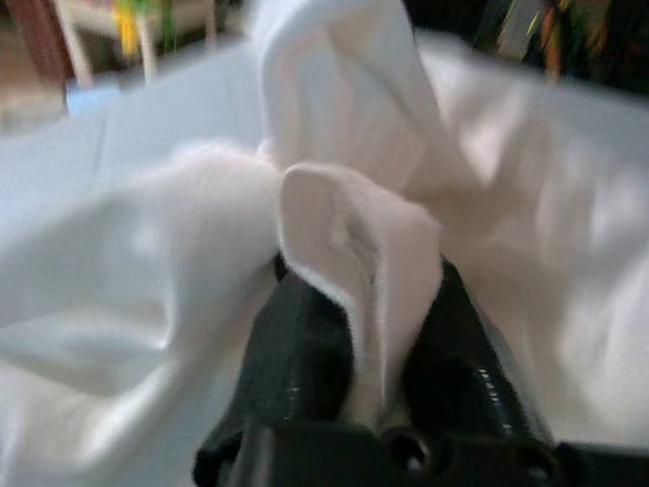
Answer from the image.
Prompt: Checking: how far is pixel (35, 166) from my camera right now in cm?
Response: 28.1 cm

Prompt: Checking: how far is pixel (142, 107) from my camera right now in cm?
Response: 35.6 cm

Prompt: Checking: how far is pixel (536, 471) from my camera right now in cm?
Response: 5.7 cm

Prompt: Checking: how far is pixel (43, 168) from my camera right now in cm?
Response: 28.0 cm

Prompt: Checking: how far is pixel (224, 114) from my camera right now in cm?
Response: 36.0 cm

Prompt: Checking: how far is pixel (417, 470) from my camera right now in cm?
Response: 5.5 cm

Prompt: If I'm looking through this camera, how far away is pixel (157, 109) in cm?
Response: 35.7 cm

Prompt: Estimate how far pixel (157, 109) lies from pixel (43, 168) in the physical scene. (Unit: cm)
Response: 11.1 cm

